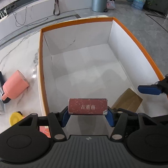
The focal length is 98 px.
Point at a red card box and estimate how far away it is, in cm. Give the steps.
Pixel: (87, 106)
Edge pixels: (68, 106), (107, 106)
Apparent size = 107 − 68 = 39 px
Real size ≈ 5.1 cm
Depth = focal length × real size / apparent size = 98 × 5.1 / 39 = 12.8 cm
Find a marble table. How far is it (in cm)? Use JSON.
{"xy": [16, 56], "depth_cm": 30.6}
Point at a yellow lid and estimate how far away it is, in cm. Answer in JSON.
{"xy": [15, 119], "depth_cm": 19.2}
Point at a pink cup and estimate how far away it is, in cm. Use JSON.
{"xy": [15, 85], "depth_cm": 20.6}
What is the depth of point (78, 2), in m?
1.132
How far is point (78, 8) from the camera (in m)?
1.246
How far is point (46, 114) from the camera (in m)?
0.120
